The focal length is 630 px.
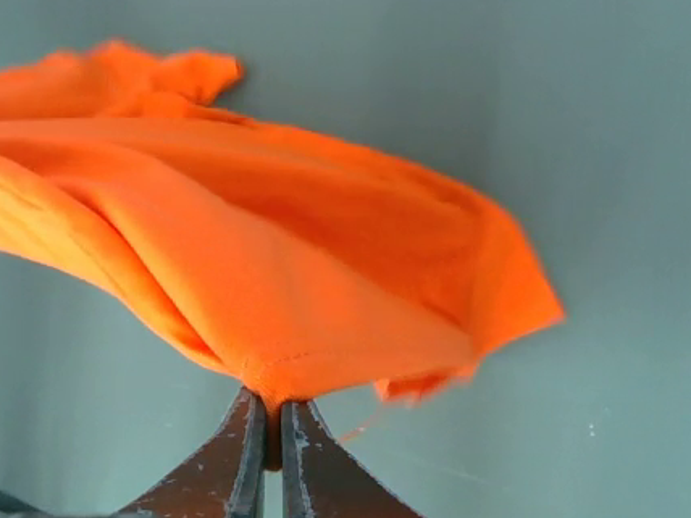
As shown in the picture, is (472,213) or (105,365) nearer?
(472,213)

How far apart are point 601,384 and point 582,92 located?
201 mm

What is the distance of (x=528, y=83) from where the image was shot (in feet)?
1.543

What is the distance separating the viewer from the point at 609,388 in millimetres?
440

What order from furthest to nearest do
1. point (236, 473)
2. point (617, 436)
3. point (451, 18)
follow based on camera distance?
point (451, 18)
point (617, 436)
point (236, 473)

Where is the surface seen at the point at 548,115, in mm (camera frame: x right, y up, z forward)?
(141, 100, 464)

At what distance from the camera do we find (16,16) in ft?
2.253

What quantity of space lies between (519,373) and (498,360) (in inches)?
0.67

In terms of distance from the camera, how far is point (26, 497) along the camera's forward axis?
2.174ft

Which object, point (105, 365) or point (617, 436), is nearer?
point (617, 436)

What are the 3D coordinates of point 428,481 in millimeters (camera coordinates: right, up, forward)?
(64, -173, 486)

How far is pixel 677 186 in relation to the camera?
0.430 m

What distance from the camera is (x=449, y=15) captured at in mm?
496

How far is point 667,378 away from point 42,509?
0.621 metres

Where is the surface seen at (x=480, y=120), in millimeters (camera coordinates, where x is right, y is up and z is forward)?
(98, 101, 482)

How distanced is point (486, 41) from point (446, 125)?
65 millimetres

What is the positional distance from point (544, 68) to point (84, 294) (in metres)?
0.473

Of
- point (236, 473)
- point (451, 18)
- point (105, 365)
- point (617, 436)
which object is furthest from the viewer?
point (105, 365)

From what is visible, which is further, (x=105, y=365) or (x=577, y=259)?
(x=105, y=365)

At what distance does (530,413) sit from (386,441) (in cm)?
11.3

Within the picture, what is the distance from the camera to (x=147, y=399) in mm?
597

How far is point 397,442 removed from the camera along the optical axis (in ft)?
1.630

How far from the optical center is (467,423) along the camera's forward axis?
0.476 metres
